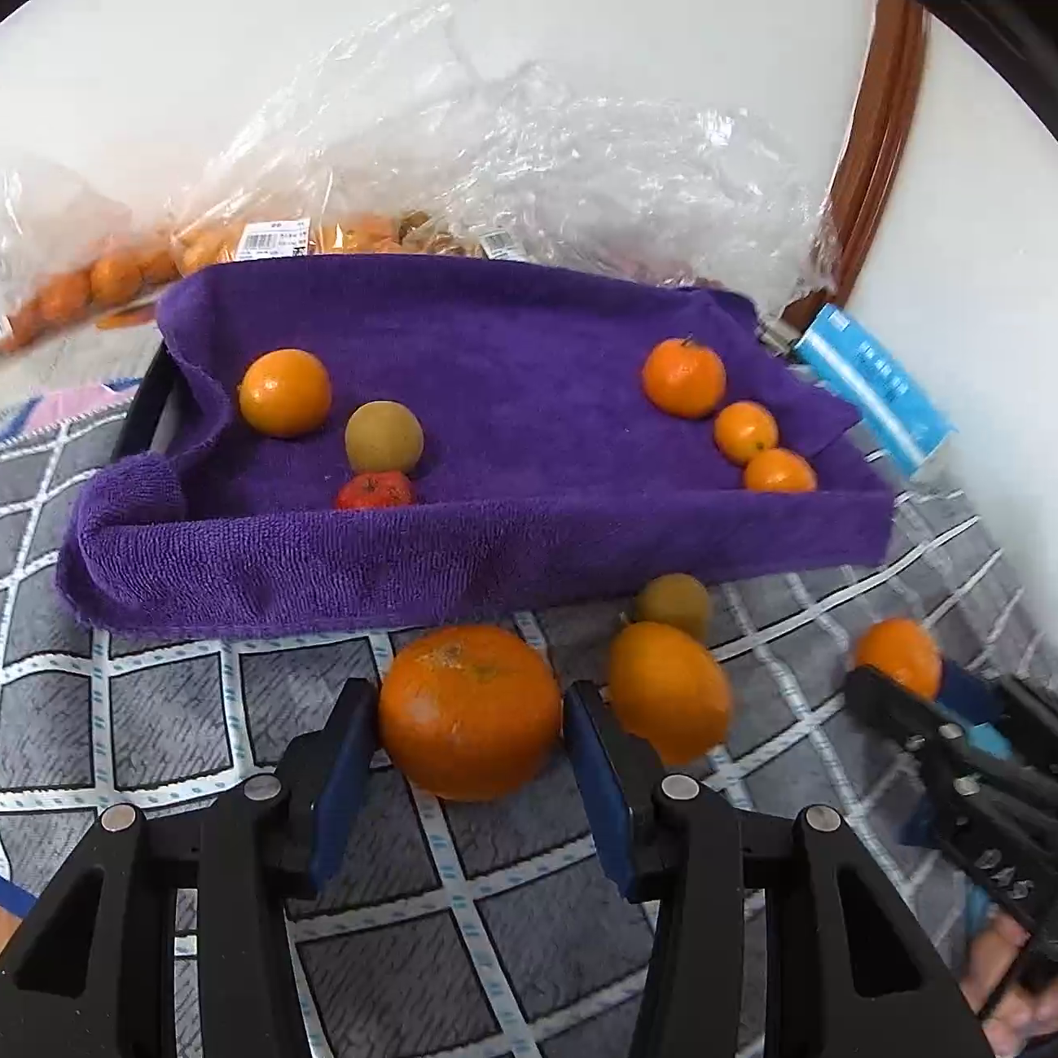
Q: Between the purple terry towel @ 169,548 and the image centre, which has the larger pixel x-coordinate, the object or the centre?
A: The centre
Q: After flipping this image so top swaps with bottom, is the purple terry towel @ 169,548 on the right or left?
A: Left
